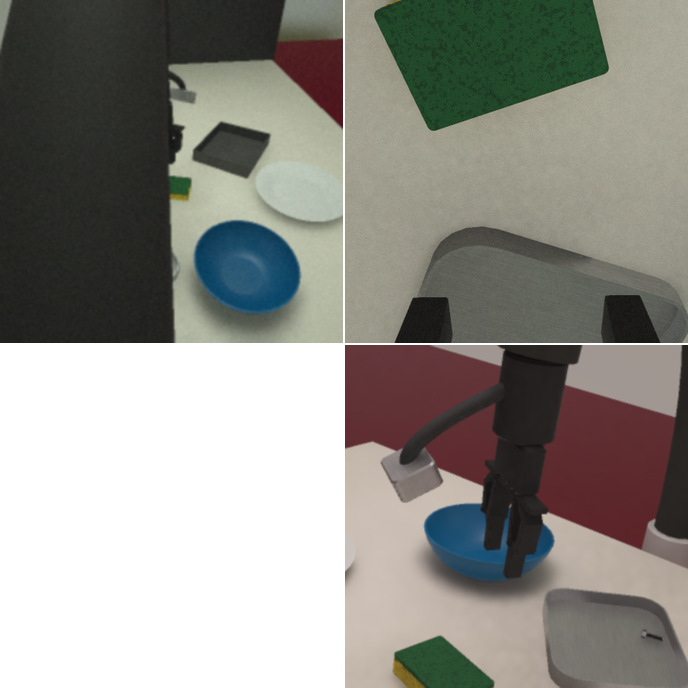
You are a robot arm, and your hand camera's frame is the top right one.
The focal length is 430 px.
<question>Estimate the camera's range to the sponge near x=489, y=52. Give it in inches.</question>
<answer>8 in</answer>
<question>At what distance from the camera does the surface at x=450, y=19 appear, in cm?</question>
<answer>19 cm</answer>
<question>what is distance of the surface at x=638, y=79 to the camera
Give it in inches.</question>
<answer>9 in</answer>
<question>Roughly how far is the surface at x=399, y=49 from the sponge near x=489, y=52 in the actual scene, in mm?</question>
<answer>41 mm</answer>
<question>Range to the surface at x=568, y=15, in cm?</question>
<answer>19 cm</answer>
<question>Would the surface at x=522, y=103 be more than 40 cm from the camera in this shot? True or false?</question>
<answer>False</answer>
